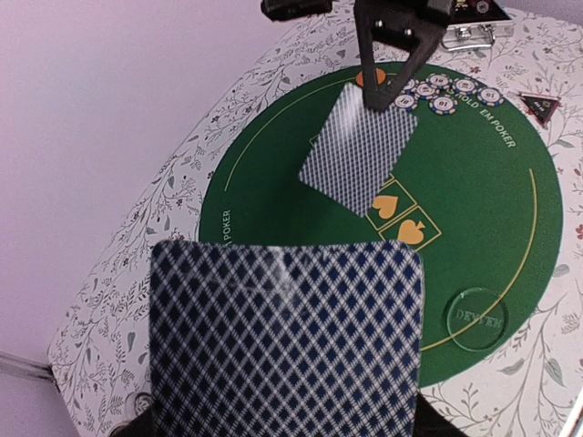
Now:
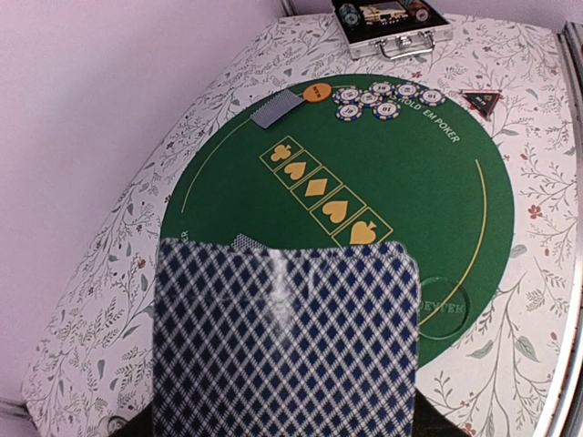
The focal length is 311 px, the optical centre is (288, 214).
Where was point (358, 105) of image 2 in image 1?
[414, 96]
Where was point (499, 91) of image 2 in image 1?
[558, 98]
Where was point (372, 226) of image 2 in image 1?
[420, 226]
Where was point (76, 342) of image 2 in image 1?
[107, 312]
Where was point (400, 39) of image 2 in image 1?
[459, 30]
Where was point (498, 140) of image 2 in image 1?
[553, 151]
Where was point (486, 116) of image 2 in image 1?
[543, 124]
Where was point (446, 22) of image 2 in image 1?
[508, 17]
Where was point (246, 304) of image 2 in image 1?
moved
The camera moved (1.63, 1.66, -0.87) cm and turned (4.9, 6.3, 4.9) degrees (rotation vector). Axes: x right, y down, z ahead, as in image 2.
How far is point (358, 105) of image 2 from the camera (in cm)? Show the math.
Same point in image 1: (414, 96)
Lens distortion: too large to triangulate
Estimated depth ≈ 43.8 cm
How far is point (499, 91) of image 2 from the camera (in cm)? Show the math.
Same point in image 1: (558, 98)
Lens distortion: too large to triangulate
Estimated depth ≈ 36.6 cm
